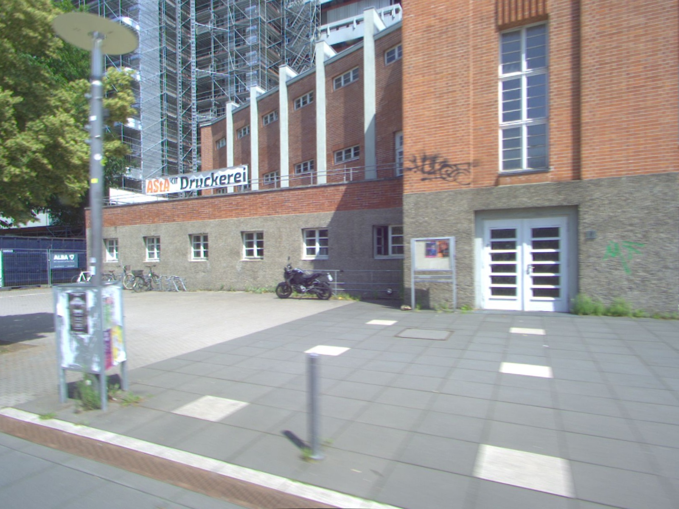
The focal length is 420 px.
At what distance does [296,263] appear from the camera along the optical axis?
1647cm

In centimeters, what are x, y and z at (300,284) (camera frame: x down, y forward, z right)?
(100, 1411, -133)

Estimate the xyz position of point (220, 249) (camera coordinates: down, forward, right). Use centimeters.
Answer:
(-23, 1807, -521)

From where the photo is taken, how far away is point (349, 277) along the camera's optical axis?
15.5 meters

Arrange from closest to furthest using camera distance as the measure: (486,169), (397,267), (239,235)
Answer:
(486,169), (397,267), (239,235)

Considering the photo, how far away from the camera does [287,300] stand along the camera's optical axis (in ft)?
45.4

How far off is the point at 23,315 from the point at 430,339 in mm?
10745

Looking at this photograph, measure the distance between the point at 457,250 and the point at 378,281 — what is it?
14.6 ft

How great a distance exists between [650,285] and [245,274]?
13531 millimetres

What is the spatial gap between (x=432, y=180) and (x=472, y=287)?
116 inches

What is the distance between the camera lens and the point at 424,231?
11.5 metres

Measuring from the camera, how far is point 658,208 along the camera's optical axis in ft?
31.0

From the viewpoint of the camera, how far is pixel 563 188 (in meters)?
10.2

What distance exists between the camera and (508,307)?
11.0 meters

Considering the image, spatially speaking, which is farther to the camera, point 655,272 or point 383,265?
point 383,265

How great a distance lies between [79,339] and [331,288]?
972cm

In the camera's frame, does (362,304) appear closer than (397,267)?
Yes

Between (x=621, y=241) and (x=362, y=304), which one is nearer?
(x=621, y=241)

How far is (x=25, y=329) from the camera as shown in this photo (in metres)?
8.84

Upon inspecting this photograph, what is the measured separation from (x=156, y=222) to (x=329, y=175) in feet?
30.0

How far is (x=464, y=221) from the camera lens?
1109 cm

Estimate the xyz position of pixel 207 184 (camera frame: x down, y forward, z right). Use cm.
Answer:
(-307, 1888, -605)

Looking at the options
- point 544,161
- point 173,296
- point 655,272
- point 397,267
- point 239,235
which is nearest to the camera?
point 655,272
